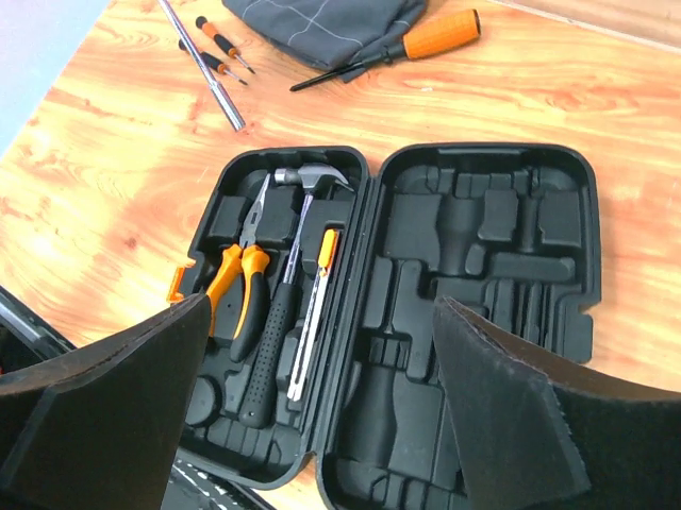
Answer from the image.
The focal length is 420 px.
<question>If the gripper swept sideways toward the pliers located at (245, 257), which of its sides, left or right, would the gripper reach last, as seen from the camera?</question>
<answer>left</answer>
<question>If the image were flipped top to bottom before planning, on which side, left or right, would the black tool case located at (487, 225) appear?</question>
<answer>right</answer>
<question>Bucketing x into two bins where bin 0 is the left half, which does the slim screwdriver located at (214, 63) fall in, column 0 or column 1?</question>
<answer>column 0</answer>
<question>Which of the image's two halves, left or right, should you print if you want the slim screwdriver located at (214, 63) in the print?</question>
<answer>left</answer>
